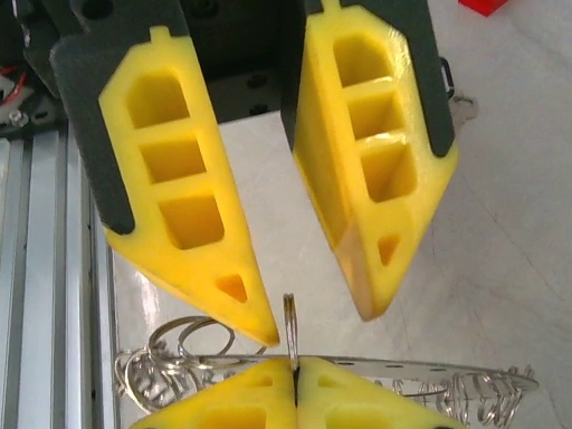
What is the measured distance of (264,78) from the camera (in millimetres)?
131

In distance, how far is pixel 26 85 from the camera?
1.228 ft

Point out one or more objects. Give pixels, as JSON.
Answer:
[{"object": "floppy silver metal keyring", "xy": [428, 371]}]

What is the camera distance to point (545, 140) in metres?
0.31

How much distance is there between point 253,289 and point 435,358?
199 millimetres

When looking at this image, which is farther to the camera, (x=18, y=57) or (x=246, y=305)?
(x=18, y=57)

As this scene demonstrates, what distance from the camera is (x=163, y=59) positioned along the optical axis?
84 mm

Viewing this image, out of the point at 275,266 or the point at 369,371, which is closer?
the point at 369,371

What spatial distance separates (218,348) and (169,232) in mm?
196

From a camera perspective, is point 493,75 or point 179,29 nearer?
point 179,29

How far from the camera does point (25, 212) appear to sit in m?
0.33

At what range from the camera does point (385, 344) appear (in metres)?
0.26

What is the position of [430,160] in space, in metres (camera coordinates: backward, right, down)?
(-0.090, 0.030, -0.011)

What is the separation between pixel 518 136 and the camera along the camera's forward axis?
0.31 m

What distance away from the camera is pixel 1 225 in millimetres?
323

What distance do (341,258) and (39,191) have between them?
0.31m

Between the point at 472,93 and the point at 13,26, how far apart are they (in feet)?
1.21

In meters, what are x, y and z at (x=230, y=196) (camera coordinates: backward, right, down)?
(-0.085, -0.011, -0.004)
